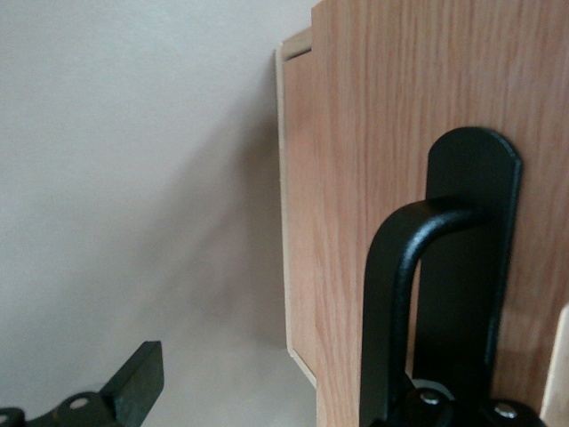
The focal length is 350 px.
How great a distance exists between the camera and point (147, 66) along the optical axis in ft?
0.935

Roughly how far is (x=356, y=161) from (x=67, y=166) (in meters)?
0.242

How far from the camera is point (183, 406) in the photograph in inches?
14.78

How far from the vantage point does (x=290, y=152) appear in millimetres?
329

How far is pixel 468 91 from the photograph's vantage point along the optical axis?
106 mm

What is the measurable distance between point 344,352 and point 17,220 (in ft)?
0.890

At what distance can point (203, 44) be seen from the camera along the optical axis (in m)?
0.298

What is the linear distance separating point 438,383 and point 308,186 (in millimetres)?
207

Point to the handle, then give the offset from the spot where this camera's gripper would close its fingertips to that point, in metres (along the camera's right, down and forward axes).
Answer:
(391, 294), offset (0.042, -0.031, -0.065)

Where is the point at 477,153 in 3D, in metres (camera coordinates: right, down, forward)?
(0.056, -0.019, 0.101)

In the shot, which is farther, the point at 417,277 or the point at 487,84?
the point at 417,277

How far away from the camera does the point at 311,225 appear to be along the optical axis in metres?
0.311

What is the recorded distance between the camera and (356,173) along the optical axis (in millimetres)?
164

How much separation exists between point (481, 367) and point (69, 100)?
31.5cm

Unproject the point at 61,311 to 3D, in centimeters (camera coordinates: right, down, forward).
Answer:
(-19.9, 8.3, 30.3)

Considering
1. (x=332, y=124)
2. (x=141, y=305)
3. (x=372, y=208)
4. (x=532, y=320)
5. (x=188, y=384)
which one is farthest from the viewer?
(x=188, y=384)

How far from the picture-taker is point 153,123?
11.70 inches

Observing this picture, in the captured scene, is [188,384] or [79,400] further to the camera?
[188,384]
